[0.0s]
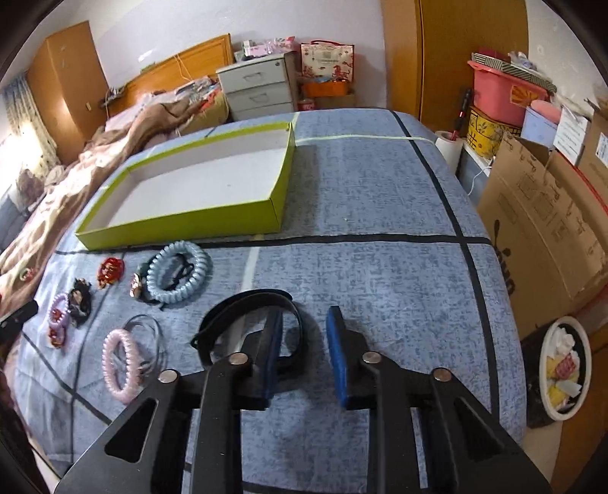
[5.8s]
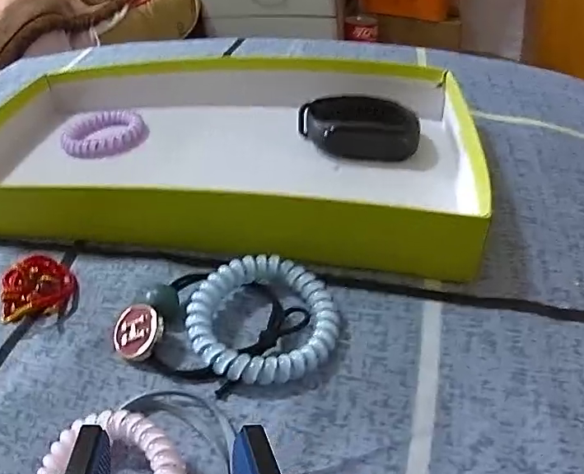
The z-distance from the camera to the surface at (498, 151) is 274mm.
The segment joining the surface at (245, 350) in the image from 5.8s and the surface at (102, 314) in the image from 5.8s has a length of 60mm.
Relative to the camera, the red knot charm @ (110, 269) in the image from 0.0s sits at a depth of 171mm.
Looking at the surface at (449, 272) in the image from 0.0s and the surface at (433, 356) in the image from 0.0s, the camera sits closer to the surface at (433, 356) in the image from 0.0s.
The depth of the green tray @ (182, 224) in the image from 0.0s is 166mm.
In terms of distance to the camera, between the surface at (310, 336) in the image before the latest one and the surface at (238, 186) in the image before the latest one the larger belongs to the surface at (238, 186) in the image before the latest one.
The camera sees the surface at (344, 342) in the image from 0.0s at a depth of 89mm.
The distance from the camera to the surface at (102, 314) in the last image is 181mm.
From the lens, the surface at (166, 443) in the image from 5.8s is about 126mm away.
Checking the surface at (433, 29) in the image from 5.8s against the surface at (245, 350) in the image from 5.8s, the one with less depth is the surface at (245, 350) in the image from 5.8s.
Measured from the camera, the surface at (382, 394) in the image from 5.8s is 156mm away.
